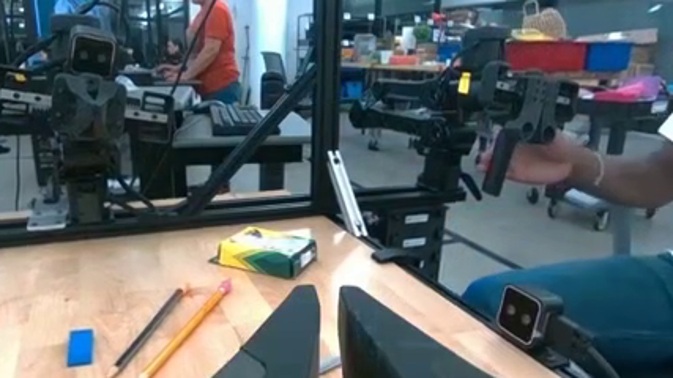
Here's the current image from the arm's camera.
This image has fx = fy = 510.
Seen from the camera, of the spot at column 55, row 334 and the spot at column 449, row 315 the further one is the spot at column 449, row 315.
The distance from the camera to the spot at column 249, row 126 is 120.2 cm.
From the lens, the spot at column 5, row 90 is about 49.5 cm away.
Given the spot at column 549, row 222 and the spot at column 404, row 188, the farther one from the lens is the spot at column 549, row 222.
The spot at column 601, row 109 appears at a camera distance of 320.8 cm.
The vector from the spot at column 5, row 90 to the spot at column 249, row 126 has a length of 72.0 cm.
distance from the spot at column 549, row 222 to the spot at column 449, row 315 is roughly 317.4 cm
